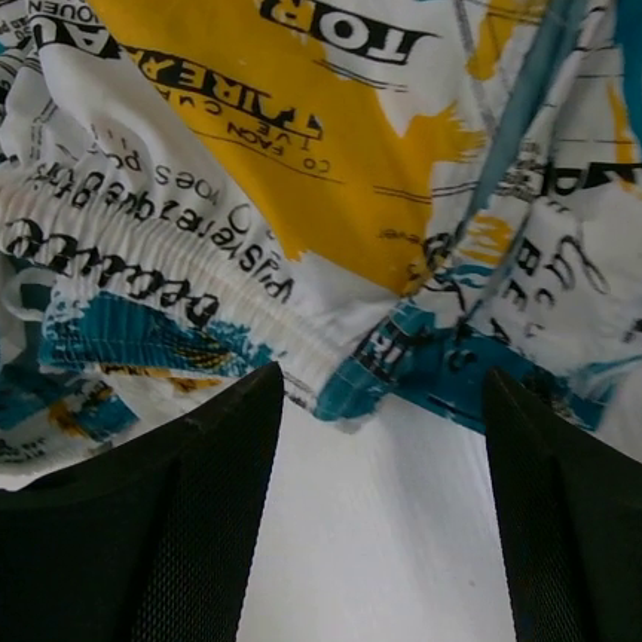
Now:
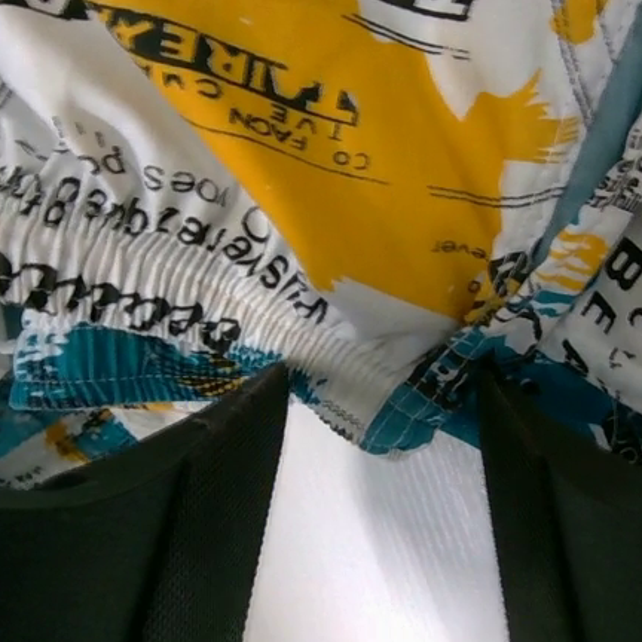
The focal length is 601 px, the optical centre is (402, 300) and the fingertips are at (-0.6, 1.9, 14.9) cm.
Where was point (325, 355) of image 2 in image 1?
[286, 330]
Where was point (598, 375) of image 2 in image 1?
[517, 344]
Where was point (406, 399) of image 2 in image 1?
[350, 370]
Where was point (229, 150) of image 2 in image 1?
[225, 152]
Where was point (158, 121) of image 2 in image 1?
[168, 133]
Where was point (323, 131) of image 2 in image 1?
[296, 143]
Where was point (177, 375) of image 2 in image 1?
[174, 346]
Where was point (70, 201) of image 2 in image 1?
[94, 189]
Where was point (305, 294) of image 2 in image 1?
[276, 273]
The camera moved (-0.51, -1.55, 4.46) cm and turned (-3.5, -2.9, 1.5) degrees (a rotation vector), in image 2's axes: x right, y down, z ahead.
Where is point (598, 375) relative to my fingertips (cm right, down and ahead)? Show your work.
Same point in image 1: (517, 344)
Lens distortion: small
With the camera's turn undone = (517, 344) rotated by (3.5, 2.9, -1.5) degrees = (549, 304)
Parallax in y = 304 - 375 = -71 px
Pixels from centre = 304 - 300 = 4 px
Depth = (focal length * move down - pixels from centre * move ahead) / parallax = (601 * (-1.55) - 4 * 4.46) / (-71) = (-931.55 - 17.84) / (-71) = -949.39 / (-71) = 13.4 cm
Right of the camera = (x - centre x) * depth / focal length = (598 - 402) * 13.4 / 601 = 4.4 cm
Down from the camera = (y - centre y) * depth / focal length = (375 - 300) * 13.4 / 601 = 1.7 cm
From the fingertips = (right, down, depth) - fingertips = (4.4, 1.7, 13.4) - (-0.6, 1.9, 14.9) = (5.0, -0.2, -1.5) cm
Between the fingers? maybe
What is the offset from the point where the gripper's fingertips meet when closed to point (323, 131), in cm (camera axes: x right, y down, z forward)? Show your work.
Same point in image 1: (296, 143)
Lens distortion: too large to triangulate
Depth: about 12.9 cm
Right of the camera = (x - centre x) * depth / focal length = (323 - 402) * 12.9 / 601 = -1.7 cm
Down from the camera = (y - centre y) * depth / focal length = (131 - 300) * 12.9 / 601 = -3.6 cm
From the fingertips = (right, down, depth) - fingertips = (-1.7, -3.6, 12.9) - (-0.6, 1.9, 14.9) = (-1.1, -5.5, -2.0) cm
Between the fingers? no
